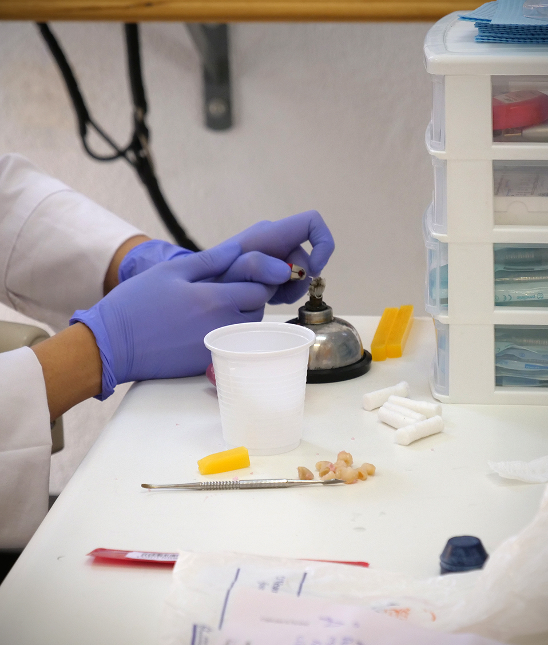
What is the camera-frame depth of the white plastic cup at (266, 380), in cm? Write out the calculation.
Edges: (259, 322), (259, 455)
Actual size across the line of sight ~ 9.4 cm
Size in the image = 455 - 322 = 133 px
Focal length ~ 1760 px
Depth = focal length * actual size / size in the image = 1760 * 9.4 / 133 = 124.4 cm
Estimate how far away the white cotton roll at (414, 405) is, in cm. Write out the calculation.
Edges: (388, 401), (441, 411)
Actual size across the line of sight ~ 4.0 cm
Size in the image = sqrt((441 - 388)**2 + (411 - 401)**2) = 54 px
Depth = focal length * actual size / size in the image = 1760 * 4.0 / 54 = 130.4 cm
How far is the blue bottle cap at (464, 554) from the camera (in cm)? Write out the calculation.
Edges: (440, 555), (488, 555)
Actual size across the line of sight ~ 3.0 cm
Size in the image = 488 - 440 = 48 px
Depth = focal length * actual size / size in the image = 1760 * 3.0 / 48 = 110.0 cm
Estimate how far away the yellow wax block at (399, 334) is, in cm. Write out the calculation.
Edges: (409, 305), (390, 358)
Actual size across the line of sight ~ 4.7 cm
Size in the image = sqrt((409 - 390)**2 + (358 - 305)**2) = 56 px
Depth = focal length * actual size / size in the image = 1760 * 4.7 / 56 = 147.7 cm
